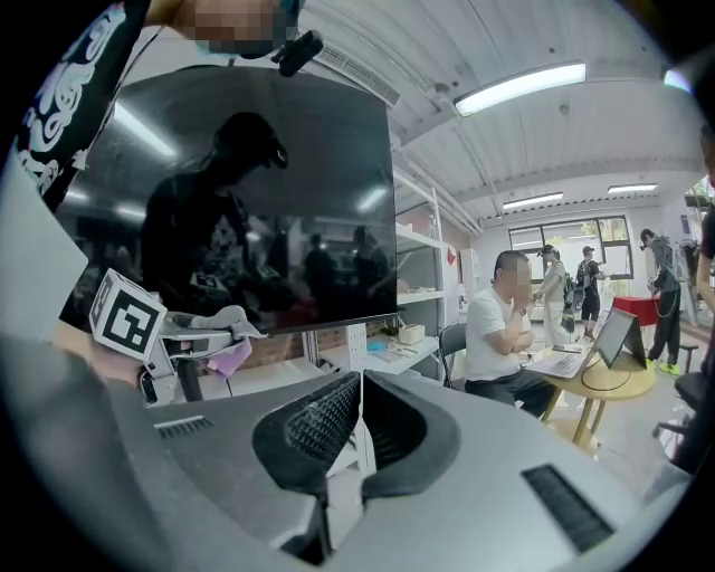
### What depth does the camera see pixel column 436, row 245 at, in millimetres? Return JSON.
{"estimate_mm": 1383}

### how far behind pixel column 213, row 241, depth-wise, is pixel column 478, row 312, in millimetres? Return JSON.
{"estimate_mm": 565}

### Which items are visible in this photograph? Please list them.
Large screen, laptop, round table, shelves, people, ceiling lights, marker cube, black gripper jaws.

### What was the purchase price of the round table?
The photo cannot tell.

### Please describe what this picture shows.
A wide-angle view past a black gripper shows a bright indoor workspace with a large dark screen, white shelves, a seated man at a round table with a laptop, and several people standing in the background.

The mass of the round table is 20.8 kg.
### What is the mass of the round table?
The mass of the round table is 20.8 kg.

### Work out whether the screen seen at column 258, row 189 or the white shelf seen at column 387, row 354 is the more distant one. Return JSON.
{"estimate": "white shelf"}

